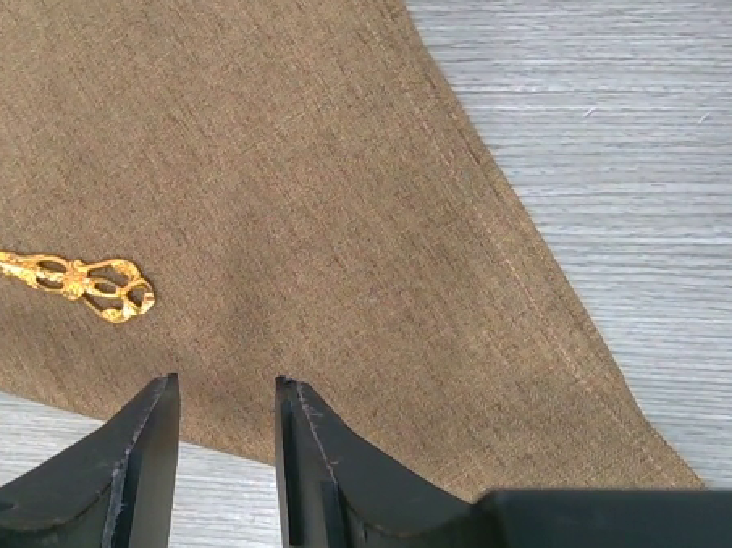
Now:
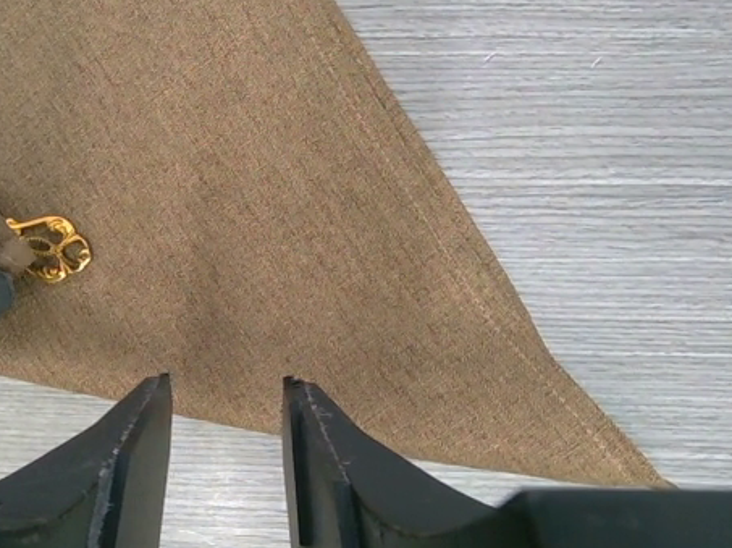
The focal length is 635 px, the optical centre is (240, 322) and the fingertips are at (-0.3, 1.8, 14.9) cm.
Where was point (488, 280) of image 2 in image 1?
[581, 339]
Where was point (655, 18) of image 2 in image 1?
out of view
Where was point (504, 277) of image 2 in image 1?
[598, 336]
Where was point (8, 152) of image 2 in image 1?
[102, 201]
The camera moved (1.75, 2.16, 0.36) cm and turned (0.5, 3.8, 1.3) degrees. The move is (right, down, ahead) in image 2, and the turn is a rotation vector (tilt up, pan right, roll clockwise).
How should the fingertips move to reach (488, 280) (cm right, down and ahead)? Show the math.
In image 1: (581, 339)
Lens distortion: small
With the camera's turn undone = (581, 339) rotated by (-0.5, -3.8, -1.3) degrees = (529, 337)
Shift in y = 337 - 280 = 57 px
Pixels from centre = 337 - 322 = 15 px
Depth = (focal length * move down - pixels from centre * move ahead) / shift = (635 * 2.16 - 15 * 0.36) / 57 = (1371.6 - 5.4) / 57 = 1366.2 / 57 = 24.0 cm
Right of the camera = (x - centre x) * depth / focal length = (488 - 240) * 24.0 / 635 = 9.4 cm
Down from the camera = (y - centre y) * depth / focal length = (280 - 322) * 24.0 / 635 = -1.6 cm
From the fingertips = (right, down, depth) - fingertips = (9.4, -1.6, 24.0) - (-0.3, 1.8, 14.9) = (9.7, -3.4, 9.1) cm
Between the fingers? no
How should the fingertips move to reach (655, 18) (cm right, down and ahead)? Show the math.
In image 1: out of view, so can't triangulate
Estimated depth ~ 23.1 cm
Right of the camera ~ 15.3 cm
Down from the camera ~ -11.2 cm
From the fingertips = (right, down, depth) - fingertips = (15.3, -11.2, 23.1) - (-0.3, 1.8, 14.9) = (15.6, -13.0, 8.2) cm
Between the fingers? no
